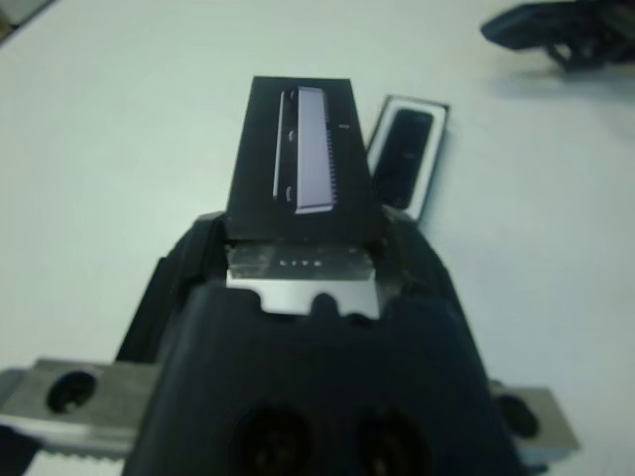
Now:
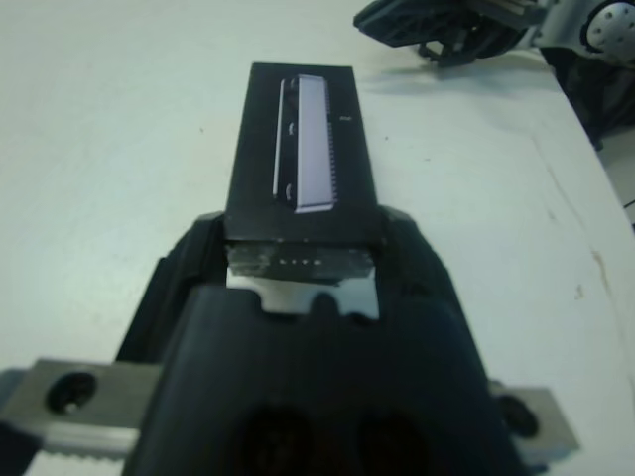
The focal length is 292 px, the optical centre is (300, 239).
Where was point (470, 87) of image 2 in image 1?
[597, 89]
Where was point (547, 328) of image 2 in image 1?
[596, 315]
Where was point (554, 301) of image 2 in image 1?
[613, 296]
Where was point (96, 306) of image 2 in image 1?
hidden
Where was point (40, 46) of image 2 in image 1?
[228, 46]
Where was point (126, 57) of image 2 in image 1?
[286, 57]
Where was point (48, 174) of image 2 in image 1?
[232, 142]
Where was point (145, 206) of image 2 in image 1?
hidden
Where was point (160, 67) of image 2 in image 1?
[309, 66]
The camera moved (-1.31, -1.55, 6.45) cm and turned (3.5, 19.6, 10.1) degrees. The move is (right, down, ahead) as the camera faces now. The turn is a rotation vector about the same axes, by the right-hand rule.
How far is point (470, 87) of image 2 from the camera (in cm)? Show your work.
Match in image 1: (597, 89)
Lens distortion: too large to triangulate
Estimated depth ≈ 24.6 cm
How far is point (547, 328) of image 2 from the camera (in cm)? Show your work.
Match in image 1: (596, 315)
Lens distortion: too large to triangulate
Estimated depth ≈ 14.8 cm
